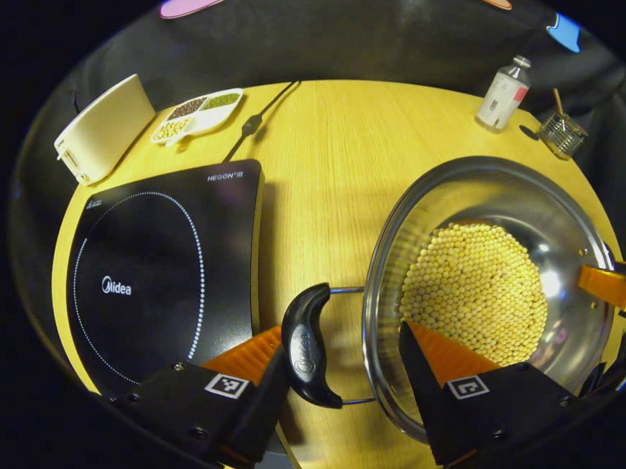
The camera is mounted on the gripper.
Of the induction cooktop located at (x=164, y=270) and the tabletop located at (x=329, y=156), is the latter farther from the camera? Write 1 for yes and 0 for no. 1
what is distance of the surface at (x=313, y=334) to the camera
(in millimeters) 105 mm
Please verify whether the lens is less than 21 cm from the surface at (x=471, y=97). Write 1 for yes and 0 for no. 0
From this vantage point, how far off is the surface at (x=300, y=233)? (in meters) 0.199 m
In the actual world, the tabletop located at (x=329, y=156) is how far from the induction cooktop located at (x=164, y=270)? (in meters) 0.206 m
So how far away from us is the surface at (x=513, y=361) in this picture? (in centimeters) 10.9 cm
